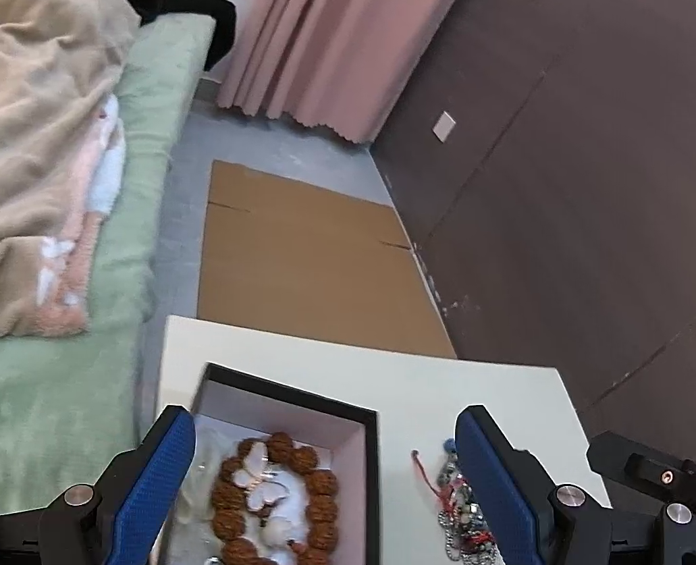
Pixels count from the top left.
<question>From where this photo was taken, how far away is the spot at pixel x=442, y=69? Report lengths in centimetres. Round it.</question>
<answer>139 centimetres</answer>
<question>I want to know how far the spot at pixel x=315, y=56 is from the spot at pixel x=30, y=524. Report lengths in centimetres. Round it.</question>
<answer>161 centimetres</answer>
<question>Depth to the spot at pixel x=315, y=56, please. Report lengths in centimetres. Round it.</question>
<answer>139 centimetres</answer>
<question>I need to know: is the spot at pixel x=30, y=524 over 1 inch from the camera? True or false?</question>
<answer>True</answer>
